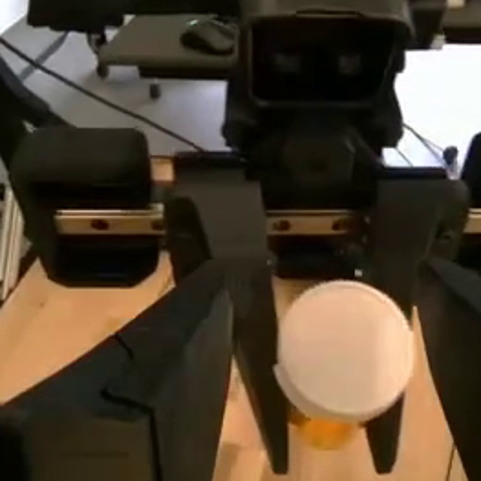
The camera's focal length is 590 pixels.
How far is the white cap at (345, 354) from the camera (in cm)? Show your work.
Real size ≈ 2.5 cm
Edge pixels: (337, 419), (354, 282)
Apparent size = sqrt((354 - 337)^2 + (419 - 282)^2) = 138 px
Depth = focal length * real size / apparent size = 590 * 2.5 / 138 = 10.7 cm
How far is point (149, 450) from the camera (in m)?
0.06
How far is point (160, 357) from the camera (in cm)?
6.8
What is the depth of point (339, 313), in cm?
11.4
